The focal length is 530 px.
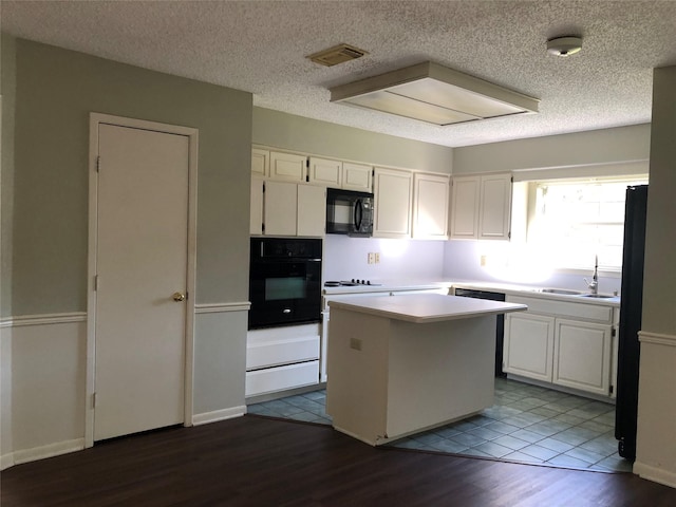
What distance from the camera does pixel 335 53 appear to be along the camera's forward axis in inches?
114

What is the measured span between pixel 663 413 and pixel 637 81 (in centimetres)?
201

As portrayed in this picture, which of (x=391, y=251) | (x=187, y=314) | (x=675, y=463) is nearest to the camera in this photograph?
(x=675, y=463)

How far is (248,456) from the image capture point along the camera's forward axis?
318 cm

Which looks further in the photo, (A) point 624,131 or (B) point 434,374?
(A) point 624,131

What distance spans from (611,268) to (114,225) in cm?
431

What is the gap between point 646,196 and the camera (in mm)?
3182

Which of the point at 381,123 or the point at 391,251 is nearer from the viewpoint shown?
the point at 381,123

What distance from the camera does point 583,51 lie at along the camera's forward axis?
2.78m

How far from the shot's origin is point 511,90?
353 cm

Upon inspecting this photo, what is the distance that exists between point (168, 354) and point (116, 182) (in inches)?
46.5

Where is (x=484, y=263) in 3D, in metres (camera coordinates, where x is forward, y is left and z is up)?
(6.00, -1.67, -0.11)

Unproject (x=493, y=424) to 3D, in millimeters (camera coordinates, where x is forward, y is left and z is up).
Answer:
(3855, -1144, -1253)

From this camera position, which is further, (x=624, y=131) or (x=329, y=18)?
(x=624, y=131)

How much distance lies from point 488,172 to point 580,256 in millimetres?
1259

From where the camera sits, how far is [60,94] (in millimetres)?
3062

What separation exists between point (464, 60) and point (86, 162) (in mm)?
2306

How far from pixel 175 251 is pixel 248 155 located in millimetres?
892

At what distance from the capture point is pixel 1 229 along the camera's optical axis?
9.39 ft

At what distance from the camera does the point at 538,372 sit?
4.84 meters

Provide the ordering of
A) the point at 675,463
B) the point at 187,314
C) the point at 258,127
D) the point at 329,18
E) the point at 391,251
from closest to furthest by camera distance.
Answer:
1. the point at 329,18
2. the point at 675,463
3. the point at 187,314
4. the point at 258,127
5. the point at 391,251

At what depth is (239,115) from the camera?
3799 millimetres

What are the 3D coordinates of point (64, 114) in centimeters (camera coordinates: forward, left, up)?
(308, 160, 81)
